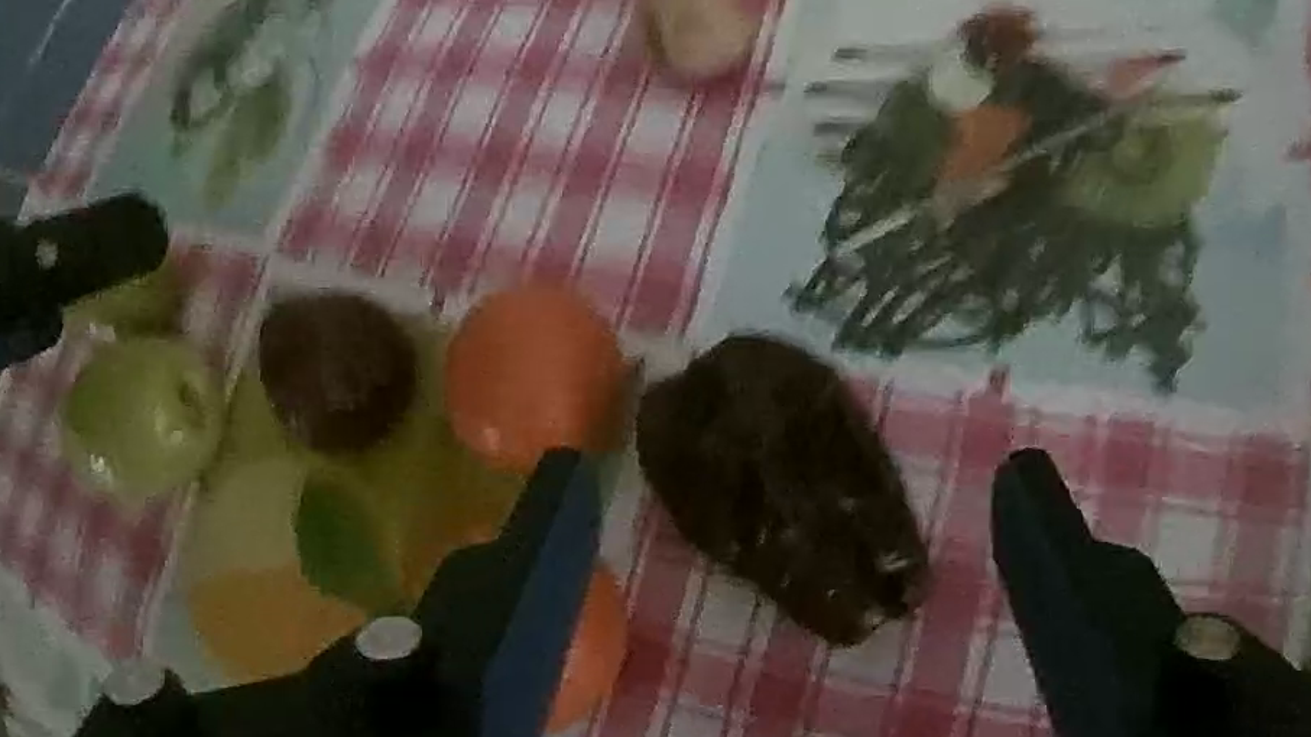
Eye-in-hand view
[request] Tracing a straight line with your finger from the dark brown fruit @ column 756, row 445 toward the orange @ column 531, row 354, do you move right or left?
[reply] Left
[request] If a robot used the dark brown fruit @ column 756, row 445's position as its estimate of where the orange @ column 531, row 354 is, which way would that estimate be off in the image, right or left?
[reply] Right
